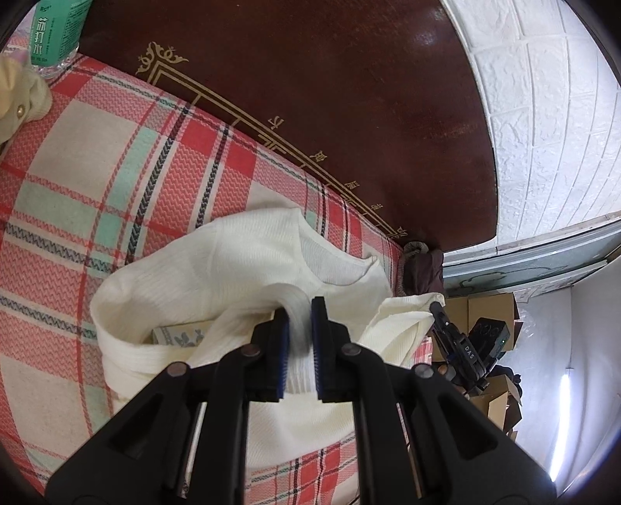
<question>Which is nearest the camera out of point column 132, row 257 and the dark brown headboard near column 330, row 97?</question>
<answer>point column 132, row 257</answer>
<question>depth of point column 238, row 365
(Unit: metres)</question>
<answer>0.071</answer>
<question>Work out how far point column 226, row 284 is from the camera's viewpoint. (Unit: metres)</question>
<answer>0.182</answer>
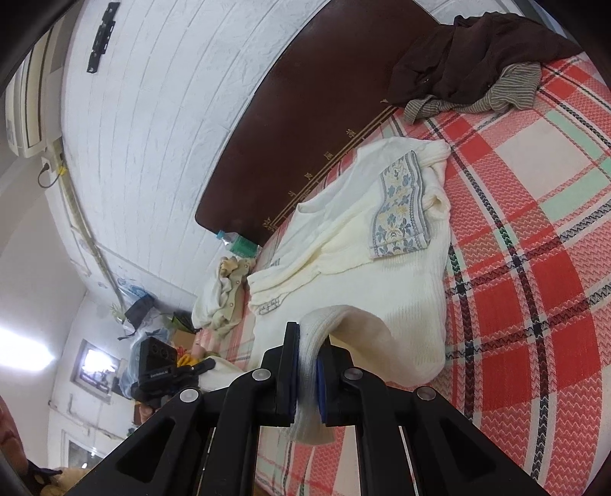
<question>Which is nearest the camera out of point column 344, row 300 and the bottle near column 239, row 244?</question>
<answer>point column 344, row 300</answer>
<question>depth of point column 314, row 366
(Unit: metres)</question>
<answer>0.094</answer>
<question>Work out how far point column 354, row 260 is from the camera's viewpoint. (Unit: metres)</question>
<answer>0.279</answer>
